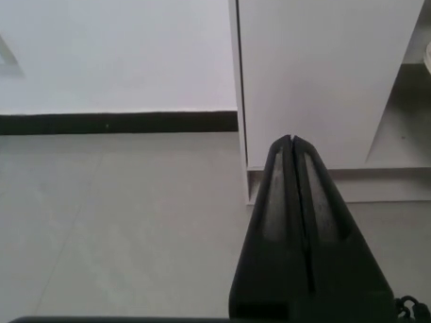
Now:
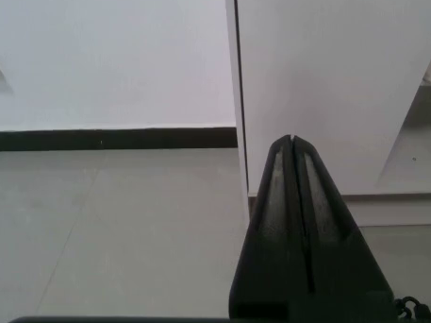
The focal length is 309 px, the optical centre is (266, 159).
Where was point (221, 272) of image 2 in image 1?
[222, 243]
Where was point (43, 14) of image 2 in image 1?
[56, 1]
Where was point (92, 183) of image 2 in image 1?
[99, 164]
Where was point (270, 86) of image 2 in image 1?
[267, 61]
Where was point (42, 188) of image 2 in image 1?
[52, 168]
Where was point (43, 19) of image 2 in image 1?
[56, 5]
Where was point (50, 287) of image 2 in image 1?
[62, 257]
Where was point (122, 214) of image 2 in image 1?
[128, 192]
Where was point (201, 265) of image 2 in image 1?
[203, 237]
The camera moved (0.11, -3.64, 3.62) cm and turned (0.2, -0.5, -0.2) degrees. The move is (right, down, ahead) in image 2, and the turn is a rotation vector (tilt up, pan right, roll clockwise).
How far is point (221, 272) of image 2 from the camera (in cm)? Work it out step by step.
Match in image 1: (222, 243)
Lens distortion: small
Corrected for the turn = (222, 243) rotated by (-0.2, 0.5, 0.2) degrees = (224, 244)
Parallax in y = 244 - 272 = -28 px
Pixels from centre = 244 - 159 = 85 px
Depth = (focal length * move down - pixels from centre * move ahead) / parallax = (309 * (-3.64) - 85 * 3.62) / (-28) = (-1124.76 - 307.7) / (-28) = -1432.46 / (-28) = 51.2 cm
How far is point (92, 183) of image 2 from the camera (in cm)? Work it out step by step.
Match in image 1: (99, 164)
Lens distortion: small
Corrected for the turn = (99, 164) rotated by (-0.2, 0.5, 0.2) degrees = (102, 164)
Parallax in y = 164 - 183 = -19 px
Pixels from centre = 164 - 159 = 5 px
Depth = (focal length * move down - pixels from centre * move ahead) / parallax = (309 * (-3.64) - 5 * 3.62) / (-19) = (-1124.76 - 18.1) / (-19) = -1142.86 / (-19) = 60.2 cm
